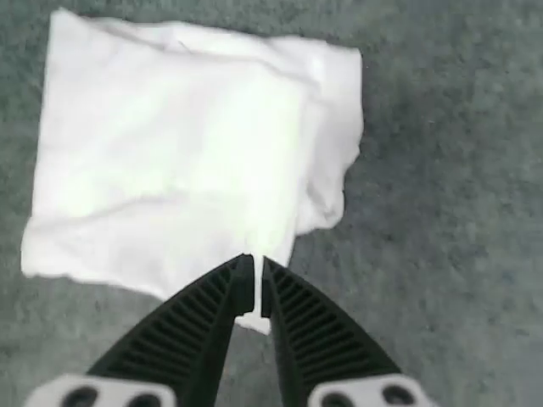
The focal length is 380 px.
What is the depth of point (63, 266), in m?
0.218
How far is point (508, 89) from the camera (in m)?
0.236
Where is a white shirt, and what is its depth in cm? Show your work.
Position in the image: (177, 152)
Endpoints: (38, 143), (343, 182)
Span in the image = √((343 - 38)² + (182 - 143)²) = 307 px
Real span ≈ 17.6 cm
Depth = focal length · real span / span in the image = 380 · 17.6 / 307 = 21.8 cm
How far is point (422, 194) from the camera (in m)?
0.239
